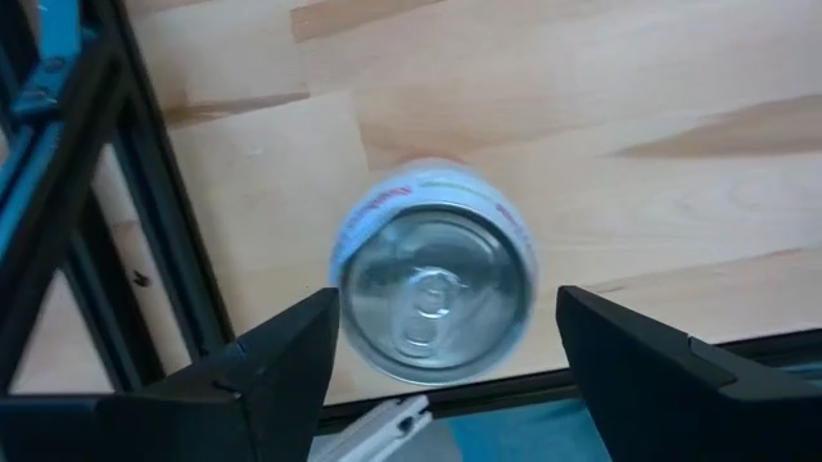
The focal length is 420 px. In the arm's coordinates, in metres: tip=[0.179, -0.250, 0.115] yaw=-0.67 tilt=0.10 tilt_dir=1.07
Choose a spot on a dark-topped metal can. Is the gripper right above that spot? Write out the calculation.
Dark-topped metal can: at (434, 261)
Spot straight below the gripper: (452, 305)
Gap right in the image ≈ -0.004 m
Gap up in the image ≈ 0.012 m
Image right, in the arm's axes = (cos(yaw), sin(yaw)) = (cos(-0.67), sin(-0.67)) = (0.784, -0.621)
Image up, in the arm's axes = (-sin(yaw), cos(yaw)) = (0.621, 0.784)
Move = gap right × image right + gap up × image up = -0.004 × (0.784, -0.621) + 0.012 × (0.621, 0.784) = (0.004, 0.012) m
Goal = tip + move = (0.179, -0.250) + (0.004, 0.012) = (0.183, -0.238) m
Length of the move = √(0.004² + 0.012²) = 0.013 m
Lined up (within 0.02 m)? 0.013 < 0.02, so yes
